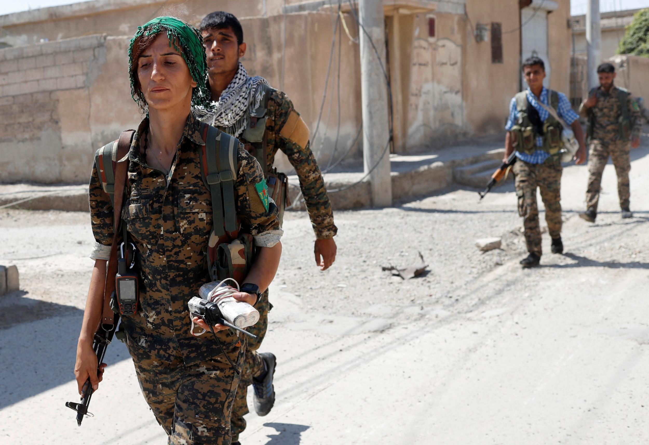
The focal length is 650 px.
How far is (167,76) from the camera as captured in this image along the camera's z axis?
193 cm

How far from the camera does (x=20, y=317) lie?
489 cm

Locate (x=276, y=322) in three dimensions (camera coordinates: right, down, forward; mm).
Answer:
(-359, 743, 4867)

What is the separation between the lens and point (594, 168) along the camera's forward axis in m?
8.05

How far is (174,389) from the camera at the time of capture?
2010 mm

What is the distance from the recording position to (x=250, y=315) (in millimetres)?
1650

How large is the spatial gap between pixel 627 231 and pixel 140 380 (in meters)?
6.58

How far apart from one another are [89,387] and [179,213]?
2.01 feet

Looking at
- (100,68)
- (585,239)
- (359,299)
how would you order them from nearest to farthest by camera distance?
(359,299)
(585,239)
(100,68)

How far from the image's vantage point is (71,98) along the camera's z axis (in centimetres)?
1139

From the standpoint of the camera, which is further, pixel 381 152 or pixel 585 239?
pixel 381 152

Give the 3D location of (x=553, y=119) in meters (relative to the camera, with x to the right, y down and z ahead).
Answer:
(2.07, -0.93, 5.90)

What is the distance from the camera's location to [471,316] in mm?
4832

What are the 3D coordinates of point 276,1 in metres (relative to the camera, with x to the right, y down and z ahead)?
(-0.89, -4.08, 12.05)

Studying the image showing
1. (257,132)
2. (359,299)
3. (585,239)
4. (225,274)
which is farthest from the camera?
(585,239)

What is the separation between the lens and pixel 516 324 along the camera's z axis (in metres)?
4.56

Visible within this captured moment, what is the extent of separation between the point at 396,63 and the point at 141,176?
10802 millimetres

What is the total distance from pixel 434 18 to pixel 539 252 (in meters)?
7.73

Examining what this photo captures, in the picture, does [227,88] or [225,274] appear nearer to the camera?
[225,274]

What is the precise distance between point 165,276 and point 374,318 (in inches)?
121

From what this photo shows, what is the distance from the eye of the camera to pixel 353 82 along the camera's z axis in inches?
456

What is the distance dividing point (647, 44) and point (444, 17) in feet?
54.3

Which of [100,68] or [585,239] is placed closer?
[585,239]
